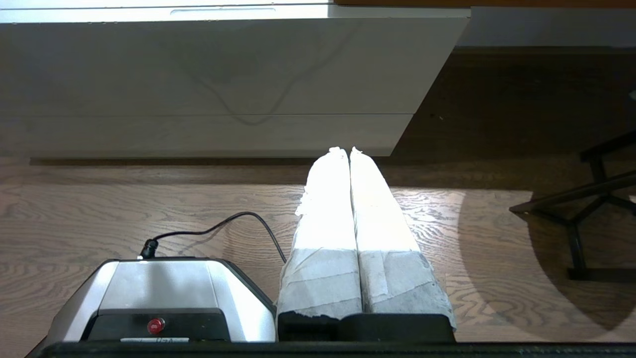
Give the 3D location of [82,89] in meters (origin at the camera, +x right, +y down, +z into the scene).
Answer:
(-0.385, -0.148, 0.511)

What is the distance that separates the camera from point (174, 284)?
0.631 meters

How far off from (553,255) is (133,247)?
1.211m

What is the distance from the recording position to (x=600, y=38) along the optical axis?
1.006 m

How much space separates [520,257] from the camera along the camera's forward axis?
0.910m

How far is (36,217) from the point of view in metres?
0.928

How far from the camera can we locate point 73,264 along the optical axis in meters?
0.892

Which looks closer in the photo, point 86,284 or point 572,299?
point 86,284

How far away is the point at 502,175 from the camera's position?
96.5cm

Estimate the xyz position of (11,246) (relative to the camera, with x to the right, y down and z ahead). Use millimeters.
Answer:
(-888, 190, 907)

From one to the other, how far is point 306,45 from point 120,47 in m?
0.243

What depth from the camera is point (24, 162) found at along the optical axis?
0.972 meters

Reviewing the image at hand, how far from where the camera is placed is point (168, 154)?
85.2cm

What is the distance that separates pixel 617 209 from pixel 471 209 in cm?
46.9

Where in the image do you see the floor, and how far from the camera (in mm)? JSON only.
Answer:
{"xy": [497, 278], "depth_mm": 896}

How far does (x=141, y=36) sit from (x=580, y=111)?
1238 millimetres

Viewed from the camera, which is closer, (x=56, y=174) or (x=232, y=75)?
(x=232, y=75)

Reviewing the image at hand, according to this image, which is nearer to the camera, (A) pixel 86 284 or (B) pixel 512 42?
(A) pixel 86 284
